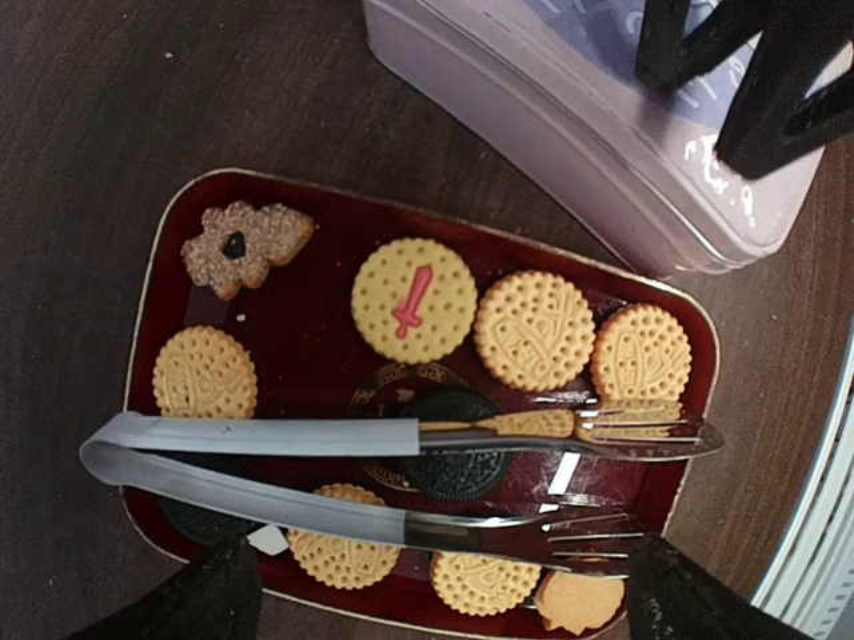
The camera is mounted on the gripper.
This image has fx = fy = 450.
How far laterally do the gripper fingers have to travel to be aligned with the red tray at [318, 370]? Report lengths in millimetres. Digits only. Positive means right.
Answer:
-50
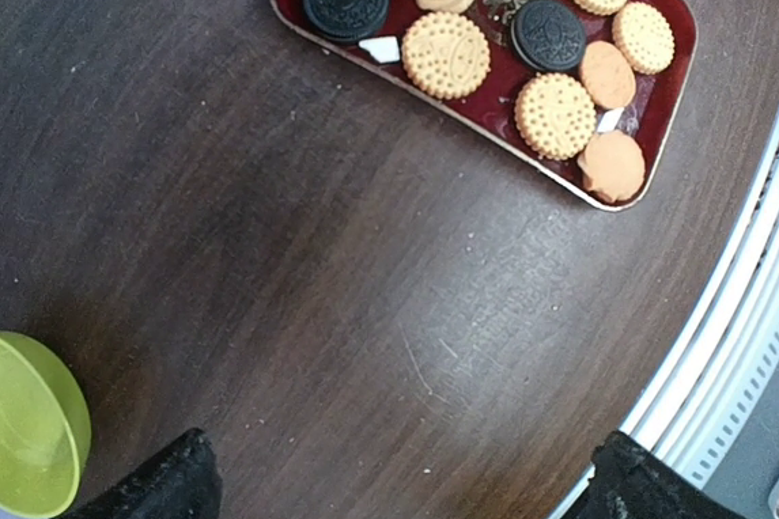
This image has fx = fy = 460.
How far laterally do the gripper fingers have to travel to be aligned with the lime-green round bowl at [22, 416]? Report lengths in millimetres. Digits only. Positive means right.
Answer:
-234
